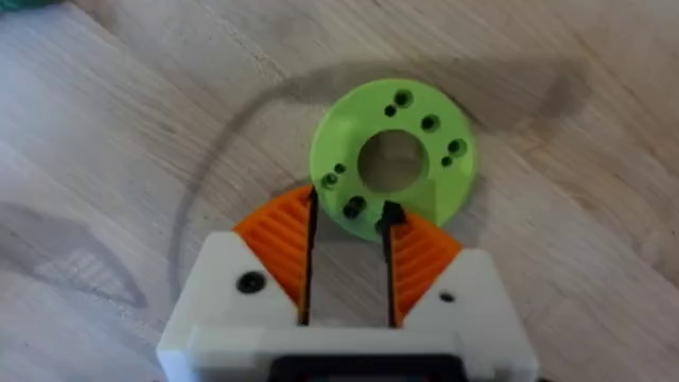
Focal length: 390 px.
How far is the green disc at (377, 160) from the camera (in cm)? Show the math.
Actual span ≈ 8.7 cm
Endpoints: (310, 176), (473, 138)
Span in pixels = √((473 − 310)² + (176 − 138)²) = 167 px
Depth = focal length × actual span ÷ span in pixels = 390 × 8.7 ÷ 167 = 20.3 cm
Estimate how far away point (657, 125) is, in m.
0.215
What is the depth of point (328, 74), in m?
0.214
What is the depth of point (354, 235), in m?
0.233
